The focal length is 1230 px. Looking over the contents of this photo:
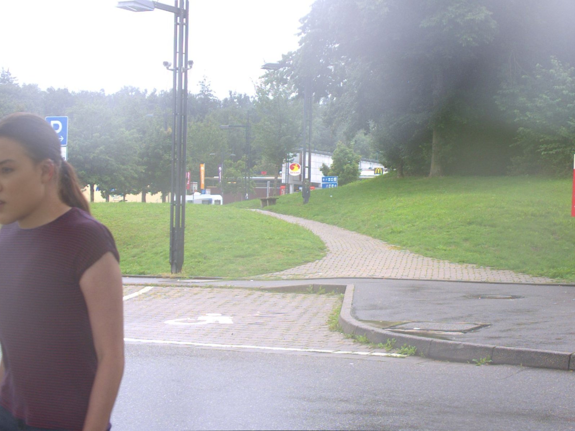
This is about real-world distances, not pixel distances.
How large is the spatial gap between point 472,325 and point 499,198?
20228 mm

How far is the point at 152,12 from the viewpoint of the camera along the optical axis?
22.3 m

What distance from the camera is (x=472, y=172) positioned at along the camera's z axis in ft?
162

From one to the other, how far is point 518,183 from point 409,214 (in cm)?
785

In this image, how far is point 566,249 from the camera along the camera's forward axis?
2722 centimetres

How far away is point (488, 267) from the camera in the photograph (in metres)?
22.1

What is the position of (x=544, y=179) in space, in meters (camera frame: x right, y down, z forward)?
(8.43, -1.16, 40.45)

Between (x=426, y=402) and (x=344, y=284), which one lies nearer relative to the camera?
(x=426, y=402)

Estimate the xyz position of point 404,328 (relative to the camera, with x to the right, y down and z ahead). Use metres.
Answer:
(1.26, 1.21, 13.34)

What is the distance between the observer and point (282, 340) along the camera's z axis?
13674 millimetres

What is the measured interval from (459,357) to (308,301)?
665cm

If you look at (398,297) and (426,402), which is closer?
(426,402)

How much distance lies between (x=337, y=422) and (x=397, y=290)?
983cm

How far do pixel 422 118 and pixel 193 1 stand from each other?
23.1 m

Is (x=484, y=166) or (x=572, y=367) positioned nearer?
(x=572, y=367)

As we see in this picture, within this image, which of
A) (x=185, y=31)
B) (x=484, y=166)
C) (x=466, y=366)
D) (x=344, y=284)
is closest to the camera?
(x=466, y=366)

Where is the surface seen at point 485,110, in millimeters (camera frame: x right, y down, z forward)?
(7469, -3938, 46494)

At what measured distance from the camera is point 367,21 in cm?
4257

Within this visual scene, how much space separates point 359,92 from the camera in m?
49.4

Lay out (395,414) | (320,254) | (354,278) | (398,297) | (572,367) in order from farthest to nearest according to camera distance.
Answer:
(320,254), (354,278), (398,297), (572,367), (395,414)

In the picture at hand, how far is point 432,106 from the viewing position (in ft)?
149

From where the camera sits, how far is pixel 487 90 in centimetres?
4689

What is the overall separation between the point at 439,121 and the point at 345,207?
5.93m
